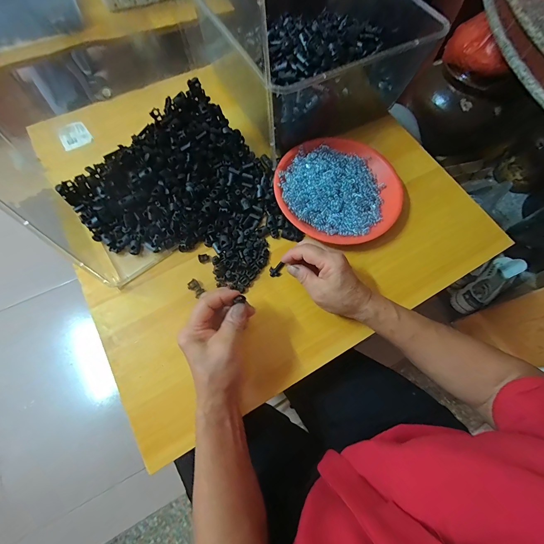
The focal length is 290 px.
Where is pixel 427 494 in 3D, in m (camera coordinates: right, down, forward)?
(0.117, 0.168, 0.216)

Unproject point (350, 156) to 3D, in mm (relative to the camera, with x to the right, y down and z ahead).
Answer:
(127, -186, 461)

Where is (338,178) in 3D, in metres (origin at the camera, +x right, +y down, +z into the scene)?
(0.103, -0.144, 0.439)

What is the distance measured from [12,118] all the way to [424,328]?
1.252m

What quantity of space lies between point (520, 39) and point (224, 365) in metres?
0.785

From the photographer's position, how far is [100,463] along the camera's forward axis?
88.1 centimetres

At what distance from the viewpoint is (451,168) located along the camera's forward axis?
3.458 ft

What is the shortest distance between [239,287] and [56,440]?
87.3cm

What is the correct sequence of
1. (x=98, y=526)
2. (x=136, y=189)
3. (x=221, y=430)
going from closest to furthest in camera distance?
(x=221, y=430)
(x=136, y=189)
(x=98, y=526)

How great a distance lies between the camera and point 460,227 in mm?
488

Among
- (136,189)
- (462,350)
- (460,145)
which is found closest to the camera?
(462,350)

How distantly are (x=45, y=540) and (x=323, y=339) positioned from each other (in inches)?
36.78

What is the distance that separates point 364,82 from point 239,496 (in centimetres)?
58.9

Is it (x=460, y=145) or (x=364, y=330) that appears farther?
(x=460, y=145)

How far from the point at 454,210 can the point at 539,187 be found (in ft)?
3.023

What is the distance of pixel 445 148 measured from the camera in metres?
1.054

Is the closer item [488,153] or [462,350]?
[462,350]

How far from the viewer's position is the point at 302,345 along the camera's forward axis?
376 mm

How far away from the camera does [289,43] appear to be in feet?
1.405

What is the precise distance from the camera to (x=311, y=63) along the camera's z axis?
415 mm

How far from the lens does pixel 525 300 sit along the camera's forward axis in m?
0.667

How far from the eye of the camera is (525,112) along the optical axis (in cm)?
87.4

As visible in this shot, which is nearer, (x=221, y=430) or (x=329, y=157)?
(x=221, y=430)
